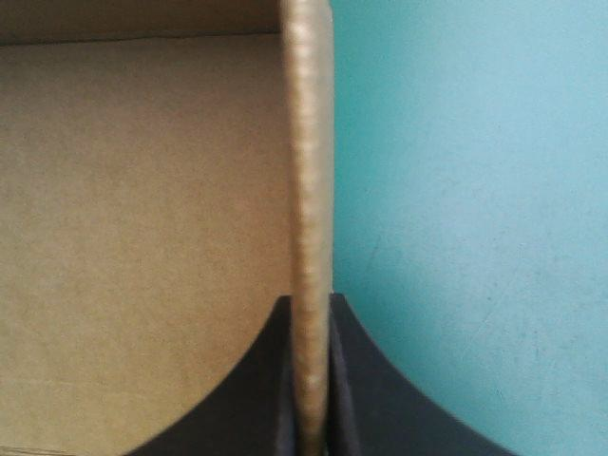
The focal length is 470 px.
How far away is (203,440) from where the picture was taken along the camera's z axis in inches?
2.44

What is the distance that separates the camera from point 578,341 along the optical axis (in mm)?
280

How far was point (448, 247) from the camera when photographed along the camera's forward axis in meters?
0.320

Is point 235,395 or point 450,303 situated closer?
point 235,395

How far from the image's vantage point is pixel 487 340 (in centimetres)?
29.4

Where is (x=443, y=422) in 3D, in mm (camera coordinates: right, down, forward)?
(20, 31, 67)

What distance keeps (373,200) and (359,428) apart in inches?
11.32

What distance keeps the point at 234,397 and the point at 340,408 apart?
0.017 metres

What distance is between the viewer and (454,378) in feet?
0.957

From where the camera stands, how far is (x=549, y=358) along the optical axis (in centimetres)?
28.1

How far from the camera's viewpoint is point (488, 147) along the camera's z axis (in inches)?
13.26

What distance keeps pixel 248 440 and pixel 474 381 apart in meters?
0.264

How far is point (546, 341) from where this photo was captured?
0.285 metres

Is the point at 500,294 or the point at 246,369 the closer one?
the point at 246,369

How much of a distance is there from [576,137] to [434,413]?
31.1cm

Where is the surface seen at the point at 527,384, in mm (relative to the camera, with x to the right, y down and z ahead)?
(133, 105, 280)

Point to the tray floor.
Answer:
(143,238)

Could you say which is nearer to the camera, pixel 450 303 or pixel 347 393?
pixel 347 393
